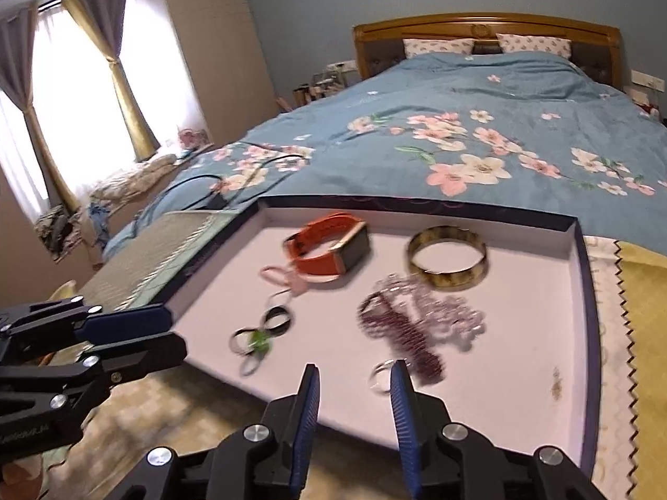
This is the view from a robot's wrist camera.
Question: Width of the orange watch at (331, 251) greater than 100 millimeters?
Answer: No

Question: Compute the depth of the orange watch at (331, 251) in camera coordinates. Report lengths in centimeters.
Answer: Roughly 22.6 centimeters

